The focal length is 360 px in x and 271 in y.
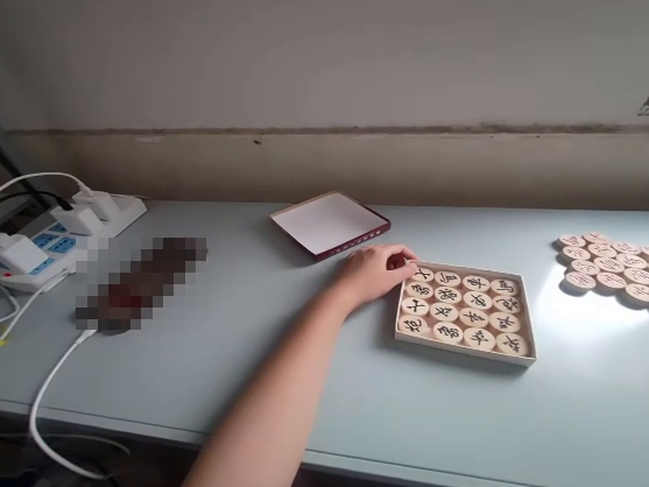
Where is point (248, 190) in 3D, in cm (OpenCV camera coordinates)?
(-13.7, -12.7, 62.9)

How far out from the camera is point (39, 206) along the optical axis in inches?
23.95

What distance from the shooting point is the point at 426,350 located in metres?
0.375

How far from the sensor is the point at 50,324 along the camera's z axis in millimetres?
410

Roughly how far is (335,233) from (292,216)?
0.075 metres

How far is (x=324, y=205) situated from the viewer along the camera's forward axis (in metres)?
0.531

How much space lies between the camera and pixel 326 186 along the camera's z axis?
617 mm

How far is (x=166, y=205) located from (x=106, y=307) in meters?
0.227

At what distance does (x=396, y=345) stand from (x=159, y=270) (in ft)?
1.004

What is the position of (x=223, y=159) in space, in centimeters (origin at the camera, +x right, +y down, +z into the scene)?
(-17.1, -18.7, 58.2)

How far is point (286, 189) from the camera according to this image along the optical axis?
2.039 feet

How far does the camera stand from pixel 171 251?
471 mm

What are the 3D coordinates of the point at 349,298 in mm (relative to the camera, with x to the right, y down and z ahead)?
(23, 68, 375)

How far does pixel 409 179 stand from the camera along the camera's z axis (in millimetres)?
589

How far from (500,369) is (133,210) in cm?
53.7

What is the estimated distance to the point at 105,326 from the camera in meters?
0.446

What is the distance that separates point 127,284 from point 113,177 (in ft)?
1.095
